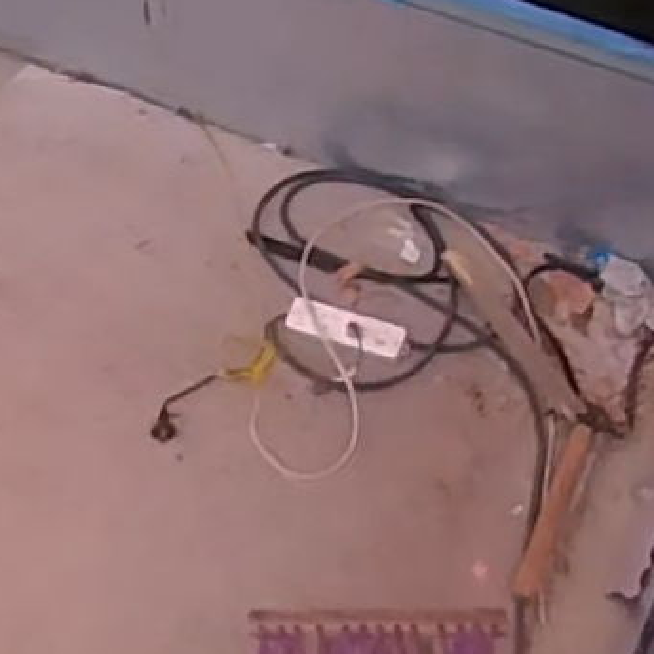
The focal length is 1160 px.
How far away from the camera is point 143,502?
1.663 meters

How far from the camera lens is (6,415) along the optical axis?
1747mm

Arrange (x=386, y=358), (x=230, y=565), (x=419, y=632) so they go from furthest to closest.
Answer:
(x=386, y=358) → (x=230, y=565) → (x=419, y=632)

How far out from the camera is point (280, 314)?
183.6 centimetres

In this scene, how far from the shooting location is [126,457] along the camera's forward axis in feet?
5.591

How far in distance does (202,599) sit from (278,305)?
1.594 feet

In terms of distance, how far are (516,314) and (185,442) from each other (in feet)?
1.831

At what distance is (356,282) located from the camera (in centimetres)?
186.7

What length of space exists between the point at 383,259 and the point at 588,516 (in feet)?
1.730

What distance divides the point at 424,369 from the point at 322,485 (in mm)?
258

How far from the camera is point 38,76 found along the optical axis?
6.997 feet

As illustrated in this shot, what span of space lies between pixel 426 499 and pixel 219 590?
32.0 centimetres

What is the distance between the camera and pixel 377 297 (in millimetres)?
1848

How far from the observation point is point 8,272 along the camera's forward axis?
190.6cm

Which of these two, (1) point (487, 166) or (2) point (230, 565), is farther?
(1) point (487, 166)

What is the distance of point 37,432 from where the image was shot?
5.675ft

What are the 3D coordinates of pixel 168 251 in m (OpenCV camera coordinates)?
(-0.260, -0.124, 1.934)

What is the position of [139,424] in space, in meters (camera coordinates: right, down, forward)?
(-0.275, 0.144, 1.737)

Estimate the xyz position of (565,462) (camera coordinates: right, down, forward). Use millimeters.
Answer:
(355, 202, 1714)

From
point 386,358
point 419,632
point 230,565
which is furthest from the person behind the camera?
point 386,358

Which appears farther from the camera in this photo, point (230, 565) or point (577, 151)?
point (577, 151)

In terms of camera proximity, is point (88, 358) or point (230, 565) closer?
point (230, 565)

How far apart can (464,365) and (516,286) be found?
172mm
